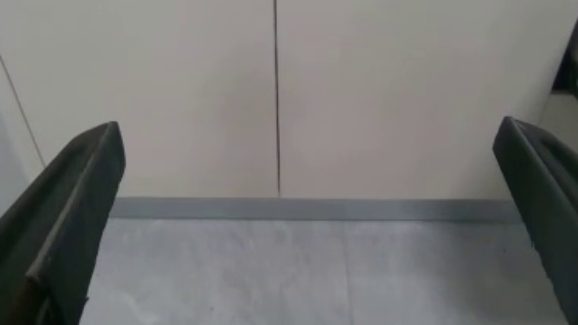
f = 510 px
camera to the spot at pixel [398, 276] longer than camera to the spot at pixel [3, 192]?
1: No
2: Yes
2
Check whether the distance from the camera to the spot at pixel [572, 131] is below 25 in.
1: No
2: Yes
1
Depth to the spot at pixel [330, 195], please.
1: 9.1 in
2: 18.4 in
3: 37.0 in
3
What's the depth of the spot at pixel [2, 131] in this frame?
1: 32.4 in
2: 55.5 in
1
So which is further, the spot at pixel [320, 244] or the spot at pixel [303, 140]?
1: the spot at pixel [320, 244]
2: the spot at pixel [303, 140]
1
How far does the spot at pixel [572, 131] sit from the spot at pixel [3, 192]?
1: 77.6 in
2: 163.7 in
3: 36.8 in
3
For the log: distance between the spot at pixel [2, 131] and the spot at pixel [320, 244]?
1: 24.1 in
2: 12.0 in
1
